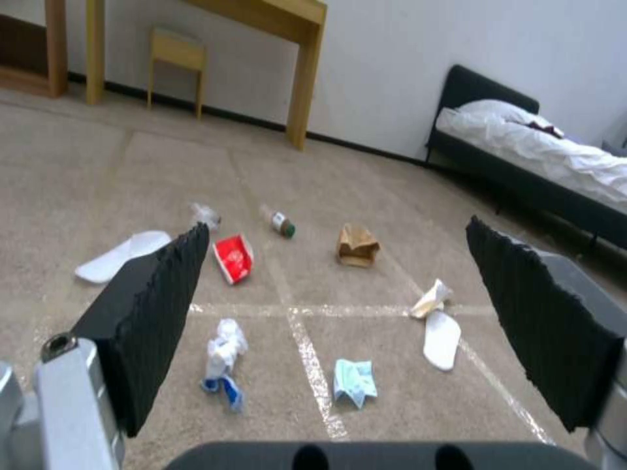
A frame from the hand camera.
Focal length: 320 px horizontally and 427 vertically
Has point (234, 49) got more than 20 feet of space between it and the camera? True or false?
false
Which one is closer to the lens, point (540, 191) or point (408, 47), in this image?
point (540, 191)
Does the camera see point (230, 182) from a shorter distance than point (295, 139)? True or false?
true
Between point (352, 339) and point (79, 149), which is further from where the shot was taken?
point (79, 149)
